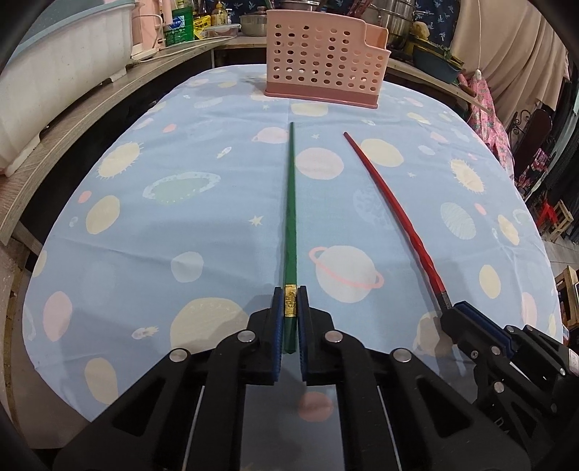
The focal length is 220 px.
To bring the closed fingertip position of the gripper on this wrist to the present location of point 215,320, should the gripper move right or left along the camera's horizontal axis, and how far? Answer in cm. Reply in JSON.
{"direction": "left", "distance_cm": 4.4}

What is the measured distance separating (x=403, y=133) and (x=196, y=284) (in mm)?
303

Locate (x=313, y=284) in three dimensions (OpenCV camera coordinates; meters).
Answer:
(0.015, 0.031, 0.137)

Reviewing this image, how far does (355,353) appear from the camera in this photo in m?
0.068

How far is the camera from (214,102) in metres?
0.278

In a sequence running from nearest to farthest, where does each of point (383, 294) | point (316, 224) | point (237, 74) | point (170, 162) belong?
point (383, 294) → point (316, 224) → point (170, 162) → point (237, 74)

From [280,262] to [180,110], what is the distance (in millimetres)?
284

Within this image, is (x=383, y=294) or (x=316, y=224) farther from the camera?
(x=316, y=224)

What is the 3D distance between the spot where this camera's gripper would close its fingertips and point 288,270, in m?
0.015

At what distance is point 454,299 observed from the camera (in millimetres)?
132

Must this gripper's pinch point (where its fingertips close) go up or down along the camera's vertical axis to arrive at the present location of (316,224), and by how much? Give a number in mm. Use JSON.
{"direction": "up", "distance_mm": 43}

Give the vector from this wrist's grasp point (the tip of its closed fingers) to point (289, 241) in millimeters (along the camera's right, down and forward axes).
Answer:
(0, -30, 21)

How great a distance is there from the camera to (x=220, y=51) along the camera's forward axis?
56.7 cm

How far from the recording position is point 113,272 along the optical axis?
0.420 feet

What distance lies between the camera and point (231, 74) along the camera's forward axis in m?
0.369

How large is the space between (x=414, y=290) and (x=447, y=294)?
0.033 metres

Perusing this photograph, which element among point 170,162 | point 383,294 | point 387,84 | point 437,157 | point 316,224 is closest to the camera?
point 383,294

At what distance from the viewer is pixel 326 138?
22.8 centimetres

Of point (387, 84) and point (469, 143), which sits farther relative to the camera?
point (387, 84)

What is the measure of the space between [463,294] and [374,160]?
0.158 metres

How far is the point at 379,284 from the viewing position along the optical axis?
0.454ft

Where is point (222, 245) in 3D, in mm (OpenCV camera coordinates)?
(-47, 7, 149)

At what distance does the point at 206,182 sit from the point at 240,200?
0.130 feet

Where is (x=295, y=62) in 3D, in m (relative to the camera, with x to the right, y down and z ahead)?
(0.008, -0.248, 0.250)

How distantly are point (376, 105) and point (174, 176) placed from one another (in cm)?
31.7

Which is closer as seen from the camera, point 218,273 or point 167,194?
point 218,273

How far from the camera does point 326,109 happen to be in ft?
0.886
